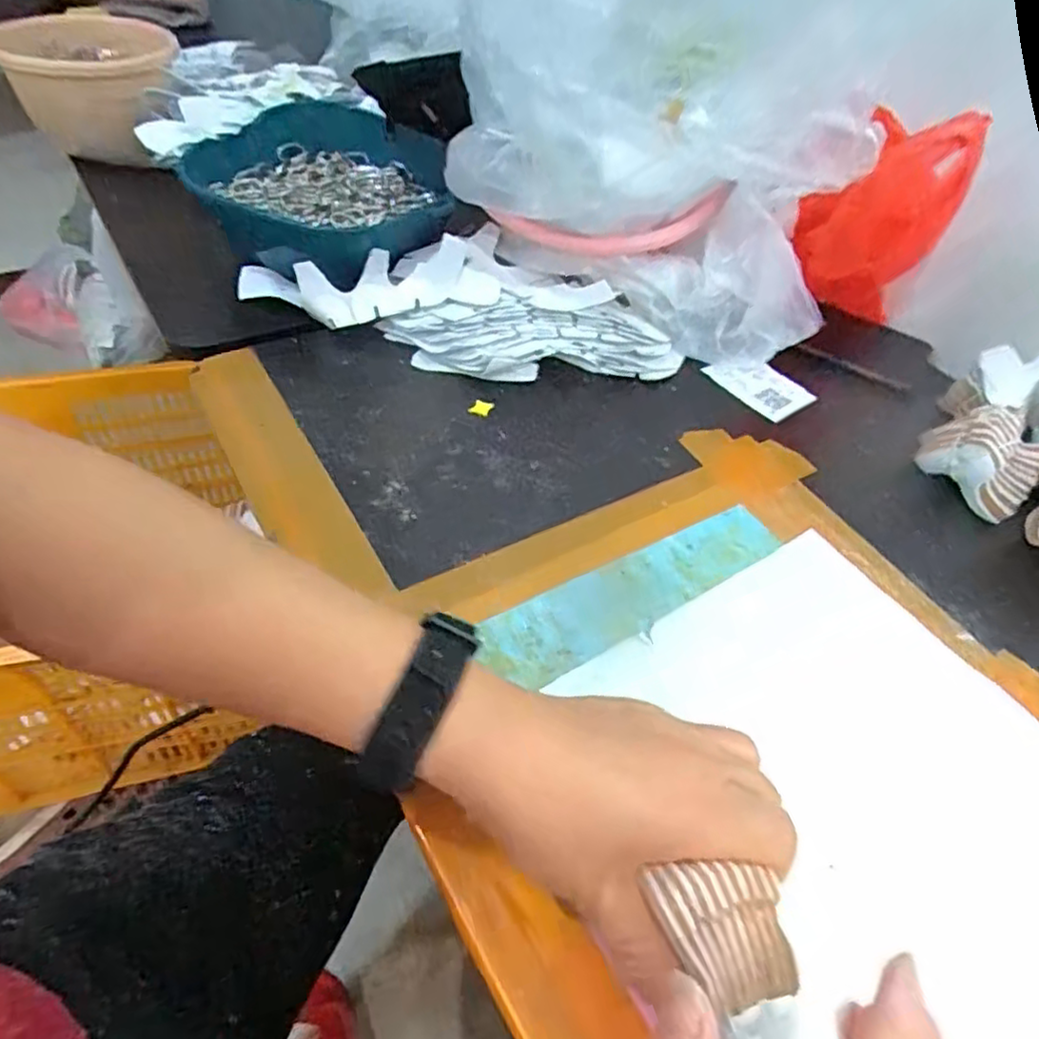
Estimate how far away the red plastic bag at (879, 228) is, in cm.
53.4
